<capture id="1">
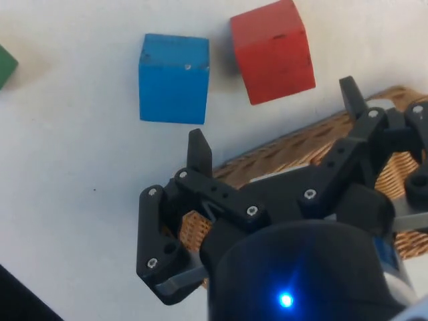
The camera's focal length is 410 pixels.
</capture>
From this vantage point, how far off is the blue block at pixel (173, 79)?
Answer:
Looks like 28.8 cm.
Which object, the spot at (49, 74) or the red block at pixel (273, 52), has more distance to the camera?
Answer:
The spot at (49, 74) is farther.
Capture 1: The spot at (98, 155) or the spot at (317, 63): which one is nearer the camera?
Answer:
The spot at (317, 63), it seems.
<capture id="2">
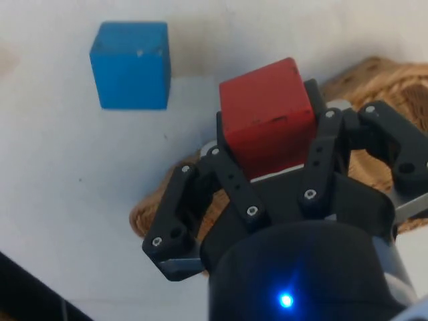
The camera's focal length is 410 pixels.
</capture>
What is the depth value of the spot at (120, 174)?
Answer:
The depth is 43.3 cm.
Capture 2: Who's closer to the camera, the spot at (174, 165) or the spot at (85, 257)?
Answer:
The spot at (174, 165) is nearer the lens.
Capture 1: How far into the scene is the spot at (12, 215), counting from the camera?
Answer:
The spot at (12, 215) sits about 45.8 cm away.
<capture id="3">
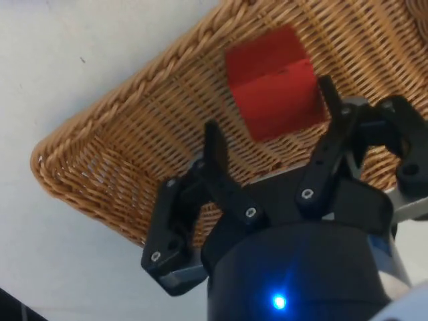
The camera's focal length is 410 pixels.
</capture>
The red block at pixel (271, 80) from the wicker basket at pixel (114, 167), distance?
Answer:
The distance is about 17.6 cm.
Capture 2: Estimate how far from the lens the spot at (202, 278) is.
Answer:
It's 58.9 cm away.
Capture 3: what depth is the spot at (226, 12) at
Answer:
Close to 21.6 cm.
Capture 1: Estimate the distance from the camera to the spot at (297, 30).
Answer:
Around 26.6 cm.
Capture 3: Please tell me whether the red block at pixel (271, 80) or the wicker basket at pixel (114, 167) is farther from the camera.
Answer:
Farther: the wicker basket
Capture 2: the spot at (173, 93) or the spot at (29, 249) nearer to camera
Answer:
The spot at (173, 93).
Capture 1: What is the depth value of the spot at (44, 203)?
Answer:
44.6 cm or so.
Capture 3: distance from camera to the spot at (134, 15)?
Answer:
It's roughly 28.1 cm from the lens.
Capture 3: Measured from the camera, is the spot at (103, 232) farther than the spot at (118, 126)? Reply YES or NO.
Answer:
YES
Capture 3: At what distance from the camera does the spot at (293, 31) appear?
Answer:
I'd estimate 24.2 cm.
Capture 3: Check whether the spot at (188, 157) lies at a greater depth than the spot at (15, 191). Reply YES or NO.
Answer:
NO
